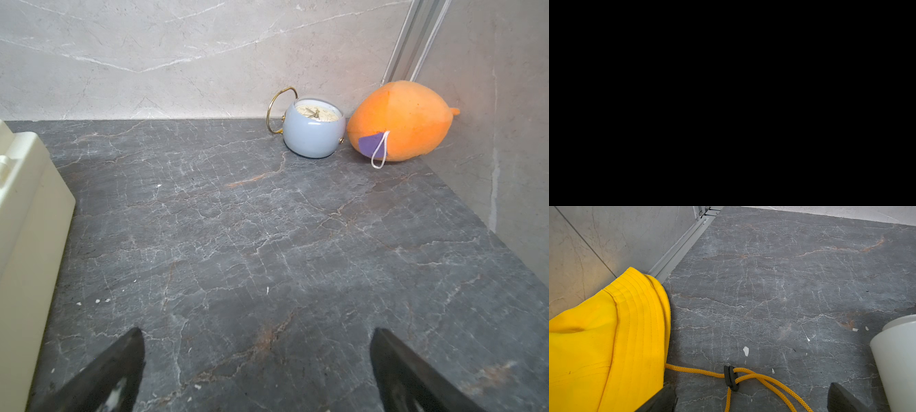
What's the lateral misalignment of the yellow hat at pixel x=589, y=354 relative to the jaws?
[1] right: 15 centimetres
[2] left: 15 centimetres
2
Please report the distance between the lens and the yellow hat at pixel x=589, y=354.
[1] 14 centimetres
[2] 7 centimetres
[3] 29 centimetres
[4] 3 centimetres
1
